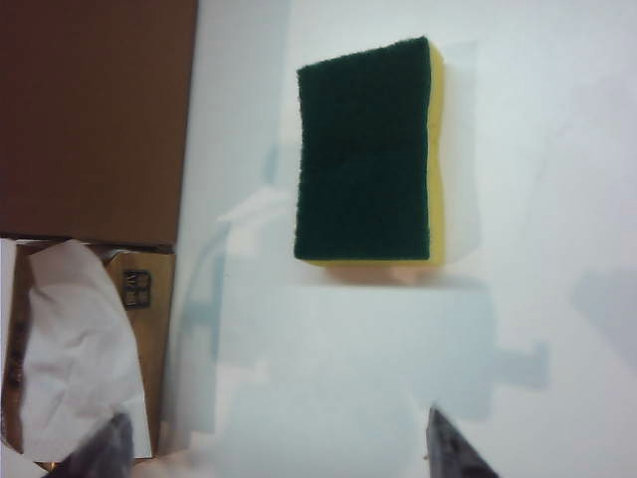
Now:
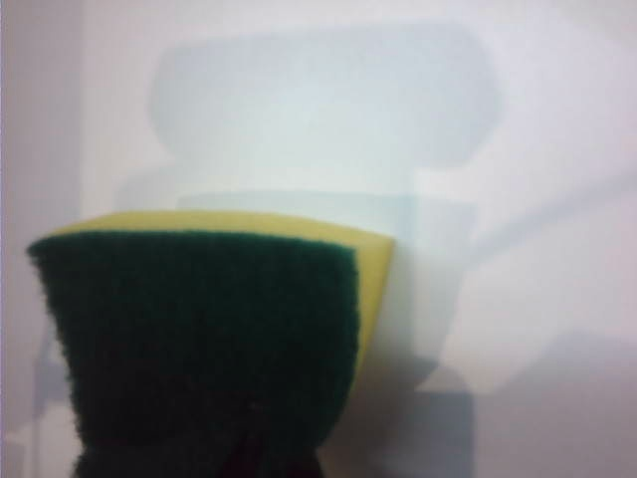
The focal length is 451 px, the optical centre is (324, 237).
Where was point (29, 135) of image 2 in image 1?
[267, 48]
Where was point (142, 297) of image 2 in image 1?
[357, 83]
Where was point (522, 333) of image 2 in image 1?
[516, 101]
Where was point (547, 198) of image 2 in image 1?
[529, 45]
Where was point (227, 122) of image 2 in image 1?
[384, 30]
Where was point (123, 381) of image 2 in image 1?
[342, 123]
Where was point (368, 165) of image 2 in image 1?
[453, 41]
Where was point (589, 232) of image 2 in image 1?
[544, 56]
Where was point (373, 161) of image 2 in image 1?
[455, 39]
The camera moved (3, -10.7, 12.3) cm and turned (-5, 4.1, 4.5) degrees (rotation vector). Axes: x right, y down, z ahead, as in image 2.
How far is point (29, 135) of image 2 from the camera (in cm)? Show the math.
Match in image 1: (267, 48)
Lens distortion: small
With the camera's turn undone = (267, 48) rotated by (5, -4.1, -4.5) degrees = (214, 4)
Parallax in x = 214 - 29 = 185 px
Pixels from centre = 214 - 324 = -110 px
Depth = (focal length × move right - pixels from centre × move ahead) / parallax = (451 × 3 - (-110) × 12.3) / 185 = (1353 - (-1353)) / 185 = 2706 / 185 = 14.6 cm
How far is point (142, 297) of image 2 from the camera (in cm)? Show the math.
Match in image 1: (357, 83)
Lens distortion: small
With the camera's turn undone = (357, 83) rotated by (5, -4.1, -4.5) degrees = (311, 37)
Parallax in y = 37 - 297 = -260 px
Pixels from centre = 37 - 237 = -200 px
Depth = (focal length × move down - pixels from centre × move ahead) / parallax = (451 × (-10.7) - (-200) × 12.3) / (-260) = (-4825.7 - (-2460)) / (-260) = -2365.7 / (-260) = 9.1 cm
